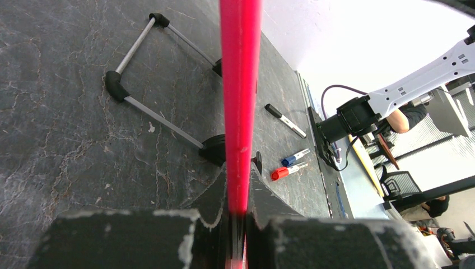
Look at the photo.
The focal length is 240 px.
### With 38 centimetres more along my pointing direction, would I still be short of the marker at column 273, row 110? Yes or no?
No

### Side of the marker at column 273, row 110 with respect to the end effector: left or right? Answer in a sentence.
To center on the marker at column 273, row 110, the arm must translate right.

